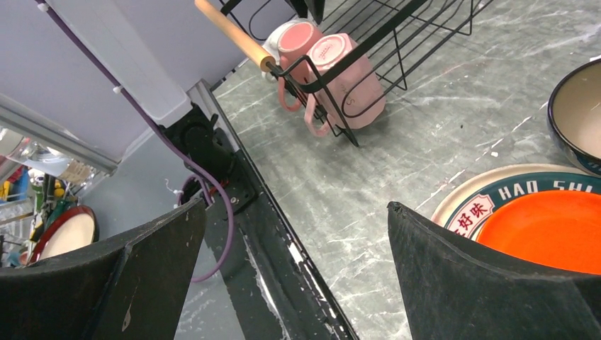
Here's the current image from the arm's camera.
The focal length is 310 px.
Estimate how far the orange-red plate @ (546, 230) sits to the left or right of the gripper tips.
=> right 223 mm
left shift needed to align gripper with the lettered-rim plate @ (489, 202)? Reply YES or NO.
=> NO
